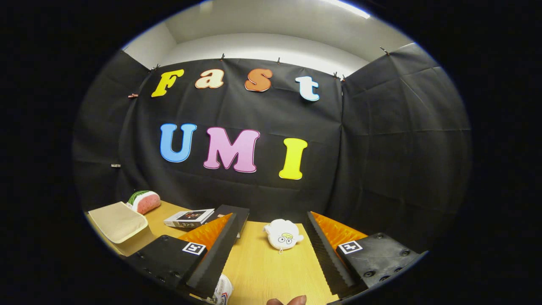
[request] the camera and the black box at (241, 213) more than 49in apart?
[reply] No.
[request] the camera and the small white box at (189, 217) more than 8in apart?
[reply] Yes.
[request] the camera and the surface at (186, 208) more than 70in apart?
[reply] No.
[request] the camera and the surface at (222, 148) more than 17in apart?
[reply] Yes.
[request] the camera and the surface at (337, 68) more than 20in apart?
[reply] Yes.
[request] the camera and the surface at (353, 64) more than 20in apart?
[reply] Yes.
